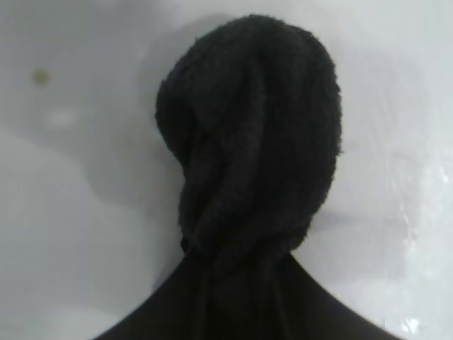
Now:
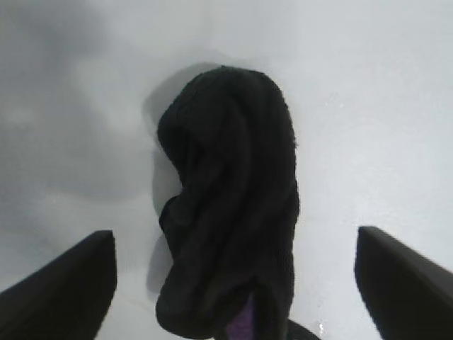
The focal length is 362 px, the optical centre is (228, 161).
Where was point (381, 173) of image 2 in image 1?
out of view
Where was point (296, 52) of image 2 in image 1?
out of view
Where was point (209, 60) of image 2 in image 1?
out of view
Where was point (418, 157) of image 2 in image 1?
out of view
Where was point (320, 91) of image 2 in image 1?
out of view
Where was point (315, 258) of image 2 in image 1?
out of view
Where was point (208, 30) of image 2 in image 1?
out of view
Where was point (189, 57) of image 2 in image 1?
out of view
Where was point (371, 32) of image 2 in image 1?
out of view
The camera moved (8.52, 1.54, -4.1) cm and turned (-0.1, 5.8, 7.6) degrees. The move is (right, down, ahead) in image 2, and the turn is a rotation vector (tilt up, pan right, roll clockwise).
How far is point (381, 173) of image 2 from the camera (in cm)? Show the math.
Same point in image 1: out of view, so can't triangulate
Depth ≈ 18.4 cm
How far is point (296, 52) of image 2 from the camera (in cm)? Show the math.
Same point in image 1: out of view, so can't triangulate
Depth ≈ 17.5 cm
